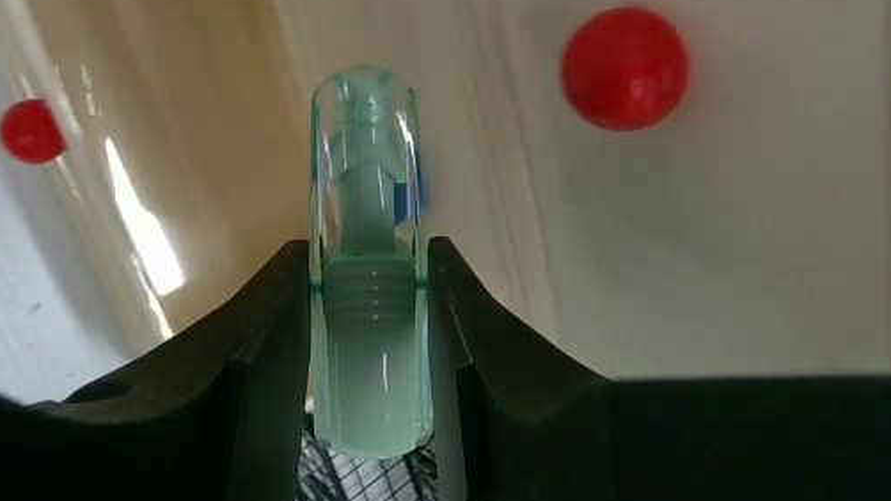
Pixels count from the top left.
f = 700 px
The red knob at (627,59) has a width of 18 mm.
The range from the camera to the red knob at (627,59) is 103 mm.
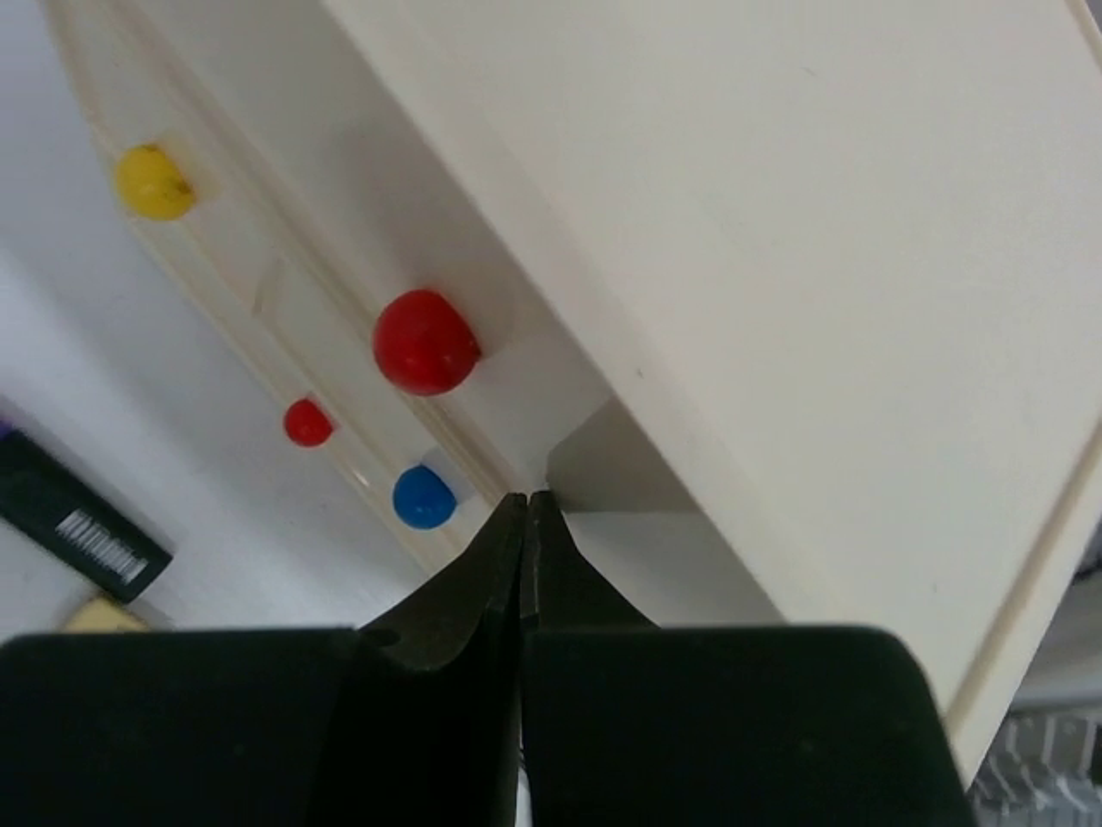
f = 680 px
The yellow knob at (150,185) has a width of 16 mm.
The range from the camera to the blue knob at (426,503) is 196 mm.
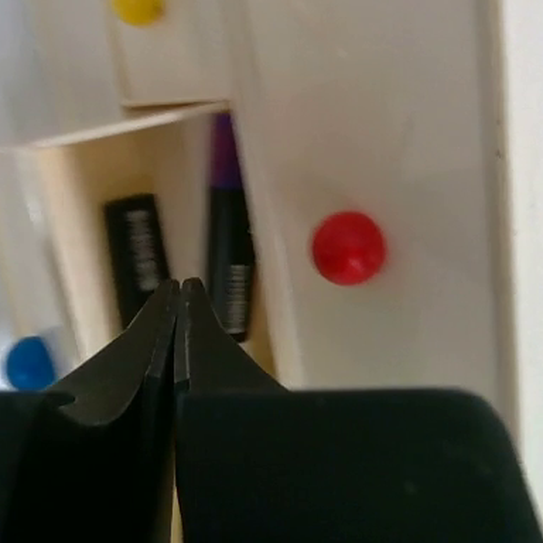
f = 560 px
The range from the camera to the red knob is 137 mm.
